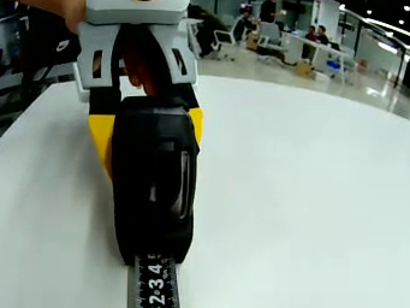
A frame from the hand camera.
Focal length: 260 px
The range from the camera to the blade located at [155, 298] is 10.8cm.
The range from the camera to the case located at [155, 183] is 13.5cm.
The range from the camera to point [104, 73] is 18.3cm.
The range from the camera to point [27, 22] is 87.5cm.
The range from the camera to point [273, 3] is 492.4cm.
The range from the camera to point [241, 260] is 16.7cm.
